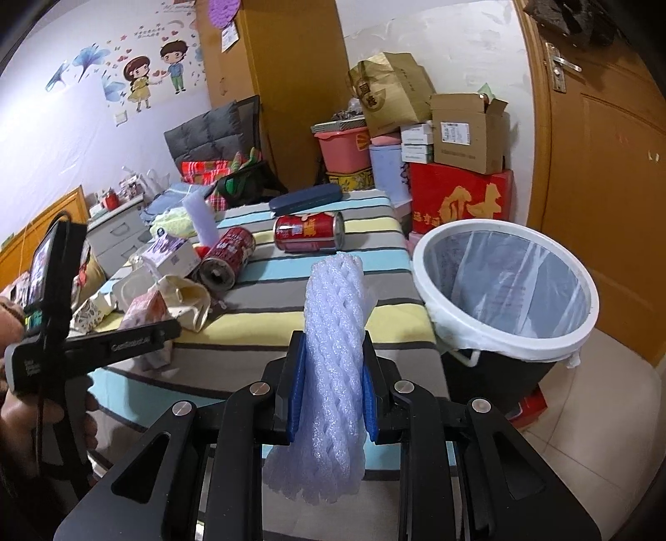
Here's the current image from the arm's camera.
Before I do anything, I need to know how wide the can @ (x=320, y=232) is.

roughly 4.5 cm

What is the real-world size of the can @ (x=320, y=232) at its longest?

roughly 8.7 cm

